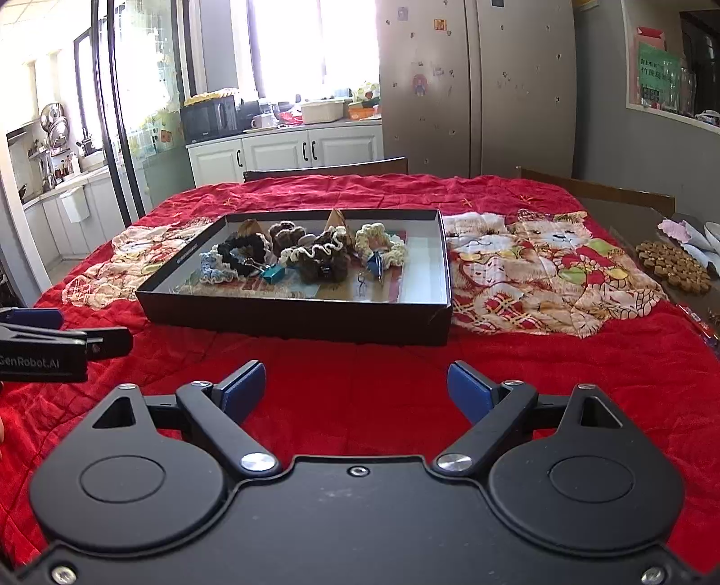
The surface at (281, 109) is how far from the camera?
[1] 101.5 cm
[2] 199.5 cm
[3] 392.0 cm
2
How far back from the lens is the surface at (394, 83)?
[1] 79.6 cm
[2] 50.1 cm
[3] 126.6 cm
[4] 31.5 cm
3
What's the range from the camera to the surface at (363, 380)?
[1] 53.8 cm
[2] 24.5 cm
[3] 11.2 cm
2
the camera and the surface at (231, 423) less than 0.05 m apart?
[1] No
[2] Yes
1
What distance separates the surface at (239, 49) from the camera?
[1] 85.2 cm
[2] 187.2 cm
2
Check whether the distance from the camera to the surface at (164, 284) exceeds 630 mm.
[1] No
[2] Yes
1
